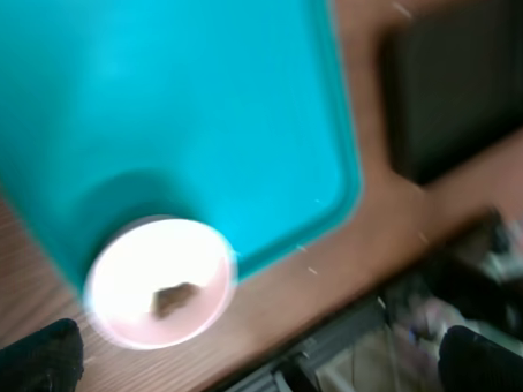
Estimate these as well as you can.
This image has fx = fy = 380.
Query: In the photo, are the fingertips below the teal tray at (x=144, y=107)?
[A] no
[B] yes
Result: B
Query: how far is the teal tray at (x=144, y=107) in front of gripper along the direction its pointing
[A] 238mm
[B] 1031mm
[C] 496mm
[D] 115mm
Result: A
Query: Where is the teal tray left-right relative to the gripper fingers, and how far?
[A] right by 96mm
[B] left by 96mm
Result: B
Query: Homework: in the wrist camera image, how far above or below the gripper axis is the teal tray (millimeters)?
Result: Up by 11mm
